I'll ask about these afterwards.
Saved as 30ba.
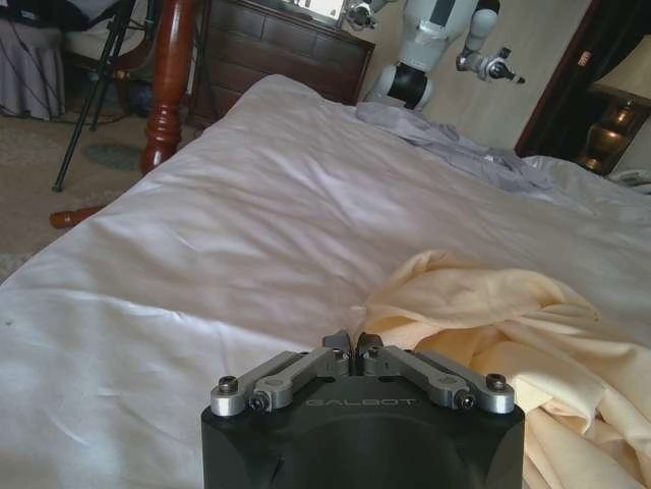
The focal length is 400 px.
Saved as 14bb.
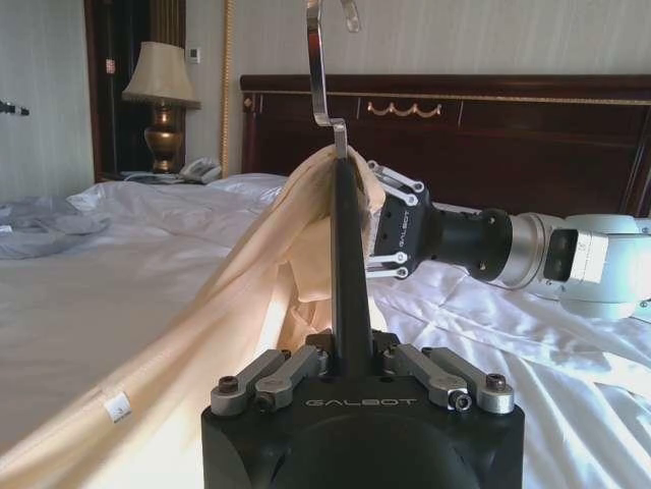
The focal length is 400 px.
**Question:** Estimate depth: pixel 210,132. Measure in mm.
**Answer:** 2502 millimetres

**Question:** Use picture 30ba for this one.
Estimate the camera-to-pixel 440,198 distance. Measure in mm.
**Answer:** 681 millimetres

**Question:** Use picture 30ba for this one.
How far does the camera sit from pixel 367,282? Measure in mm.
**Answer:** 381 millimetres

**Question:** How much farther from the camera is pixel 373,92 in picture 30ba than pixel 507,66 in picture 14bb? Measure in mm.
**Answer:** 461 millimetres

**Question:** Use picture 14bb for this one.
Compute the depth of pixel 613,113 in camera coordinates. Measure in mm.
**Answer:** 1348 millimetres

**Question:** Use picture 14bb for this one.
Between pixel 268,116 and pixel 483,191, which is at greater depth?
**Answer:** Pixel 268,116

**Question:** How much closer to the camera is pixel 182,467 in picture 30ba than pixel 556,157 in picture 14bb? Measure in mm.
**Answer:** 1286 millimetres

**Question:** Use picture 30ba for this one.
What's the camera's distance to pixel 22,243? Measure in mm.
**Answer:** 1220 millimetres

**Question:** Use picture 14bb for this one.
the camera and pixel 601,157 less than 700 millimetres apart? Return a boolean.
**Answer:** False

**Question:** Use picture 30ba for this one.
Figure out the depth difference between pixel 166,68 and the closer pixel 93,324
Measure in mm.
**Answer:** 846 millimetres

